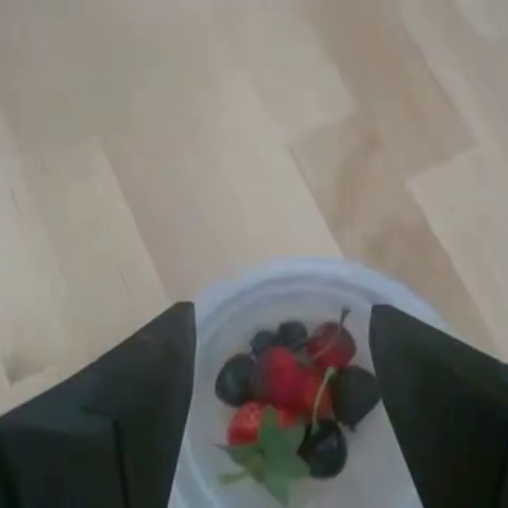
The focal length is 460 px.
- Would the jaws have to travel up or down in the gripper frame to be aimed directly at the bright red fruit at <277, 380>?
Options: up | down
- down
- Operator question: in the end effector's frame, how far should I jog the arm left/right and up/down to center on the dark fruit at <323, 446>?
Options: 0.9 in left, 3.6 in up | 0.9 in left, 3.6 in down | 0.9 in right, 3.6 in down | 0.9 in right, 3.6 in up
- 0.9 in right, 3.6 in down
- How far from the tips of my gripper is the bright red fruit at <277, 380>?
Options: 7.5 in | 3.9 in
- 3.9 in
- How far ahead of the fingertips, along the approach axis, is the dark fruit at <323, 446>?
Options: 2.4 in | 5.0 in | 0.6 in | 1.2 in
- 2.4 in
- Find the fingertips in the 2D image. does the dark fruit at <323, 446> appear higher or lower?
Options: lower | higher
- lower
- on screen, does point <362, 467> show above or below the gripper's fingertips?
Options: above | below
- below
